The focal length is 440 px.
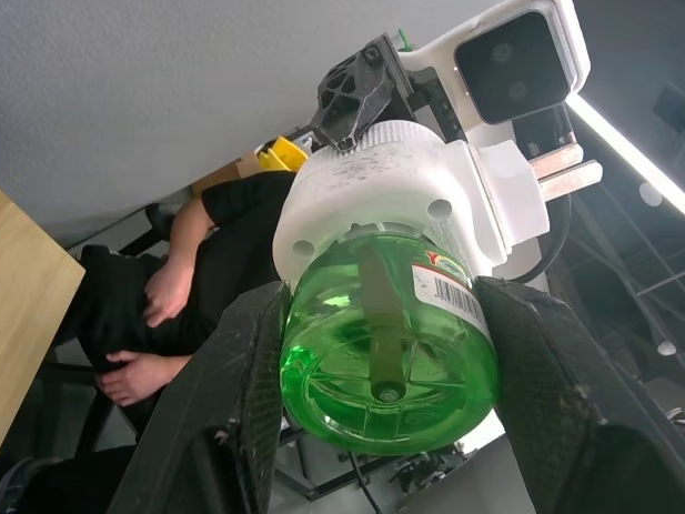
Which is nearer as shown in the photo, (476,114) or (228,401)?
(228,401)

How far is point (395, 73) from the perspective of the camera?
176 mm

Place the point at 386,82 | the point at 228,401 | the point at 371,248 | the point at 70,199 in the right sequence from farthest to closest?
the point at 70,199
the point at 386,82
the point at 371,248
the point at 228,401

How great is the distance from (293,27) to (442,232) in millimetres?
592

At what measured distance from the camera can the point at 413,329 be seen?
0.246 ft

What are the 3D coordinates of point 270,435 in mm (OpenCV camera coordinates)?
(-12, 30, 74)

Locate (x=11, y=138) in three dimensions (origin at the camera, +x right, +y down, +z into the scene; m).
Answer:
(-0.459, -0.165, 0.605)

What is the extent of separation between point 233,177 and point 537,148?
32.46 inches

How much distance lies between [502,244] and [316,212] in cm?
6.6

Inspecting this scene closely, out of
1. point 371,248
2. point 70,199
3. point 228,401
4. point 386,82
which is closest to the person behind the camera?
point 228,401

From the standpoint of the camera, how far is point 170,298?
0.832m

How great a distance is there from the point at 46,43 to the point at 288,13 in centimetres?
30.5

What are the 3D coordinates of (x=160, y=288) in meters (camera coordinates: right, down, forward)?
(-0.346, 0.059, 0.832)

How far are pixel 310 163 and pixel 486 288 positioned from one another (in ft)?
0.214

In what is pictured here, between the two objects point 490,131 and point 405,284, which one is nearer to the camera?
point 405,284

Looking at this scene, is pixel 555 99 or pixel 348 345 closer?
pixel 348 345

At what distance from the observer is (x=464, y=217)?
0.113m

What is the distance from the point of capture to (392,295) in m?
0.078

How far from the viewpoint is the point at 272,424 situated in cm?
7.6

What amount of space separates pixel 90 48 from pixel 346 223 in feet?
2.009

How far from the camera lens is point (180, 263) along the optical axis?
2.775 feet

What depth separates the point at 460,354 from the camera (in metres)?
0.077

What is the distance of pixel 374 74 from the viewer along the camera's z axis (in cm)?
16.4
